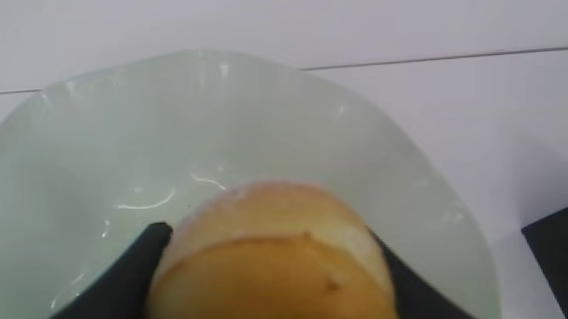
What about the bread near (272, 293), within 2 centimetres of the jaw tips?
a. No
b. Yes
a. No
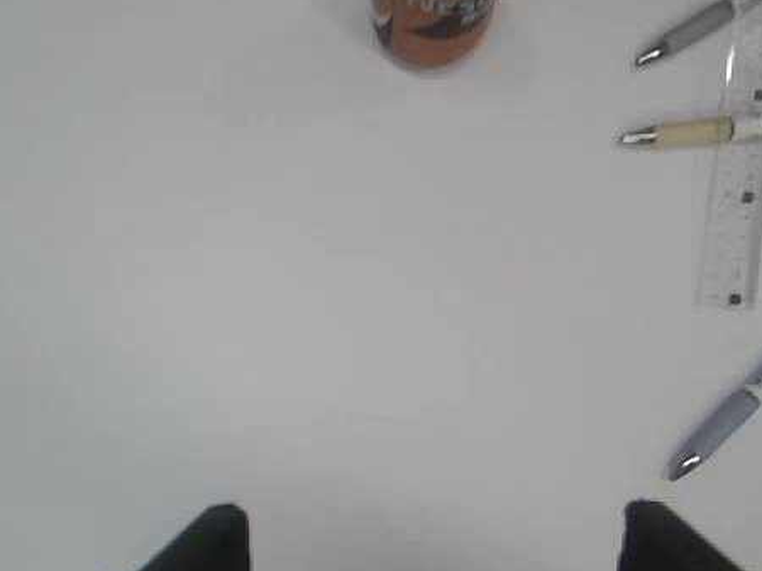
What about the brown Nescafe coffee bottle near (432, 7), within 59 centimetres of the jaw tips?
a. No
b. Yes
b. Yes
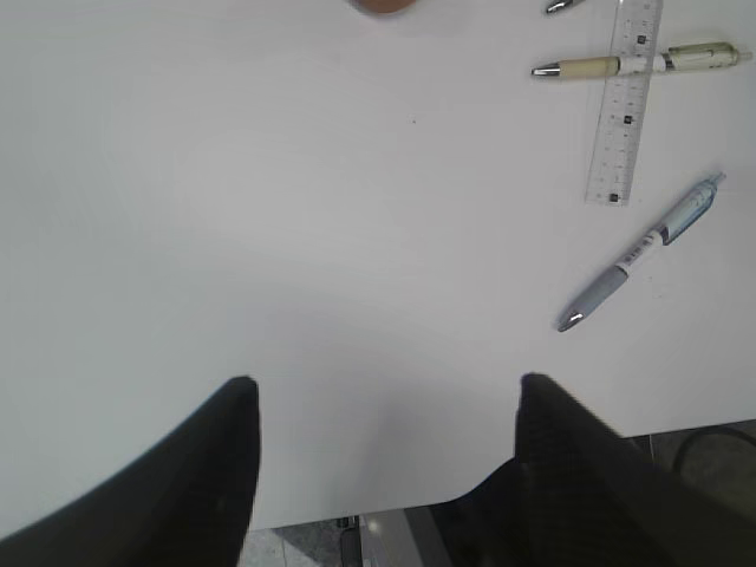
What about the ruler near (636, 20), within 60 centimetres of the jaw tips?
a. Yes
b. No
a. Yes
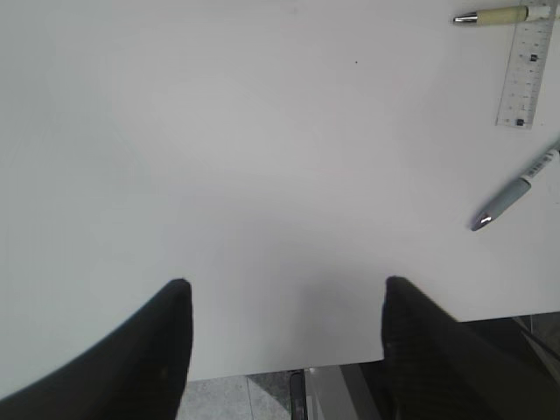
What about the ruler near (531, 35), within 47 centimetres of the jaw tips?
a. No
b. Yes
b. Yes
